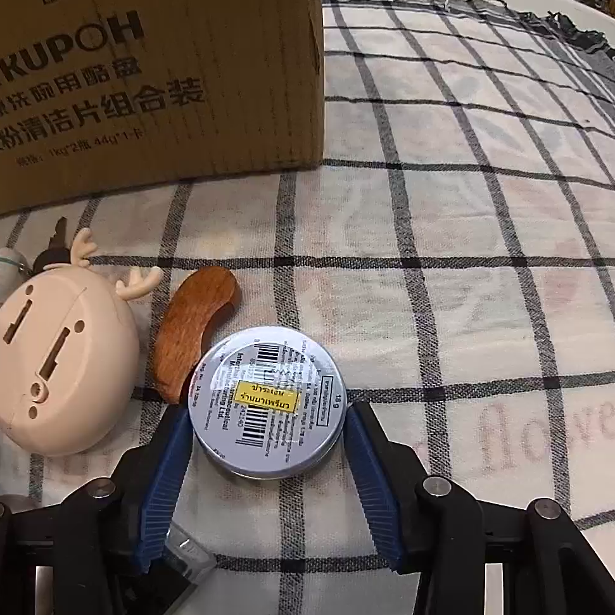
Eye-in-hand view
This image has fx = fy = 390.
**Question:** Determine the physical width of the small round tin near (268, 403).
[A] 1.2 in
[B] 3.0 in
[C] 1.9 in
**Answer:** [C] 1.9 in

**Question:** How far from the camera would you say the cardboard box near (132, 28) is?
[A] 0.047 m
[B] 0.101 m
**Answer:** [B] 0.101 m

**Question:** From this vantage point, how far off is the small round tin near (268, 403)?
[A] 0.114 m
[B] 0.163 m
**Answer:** [A] 0.114 m

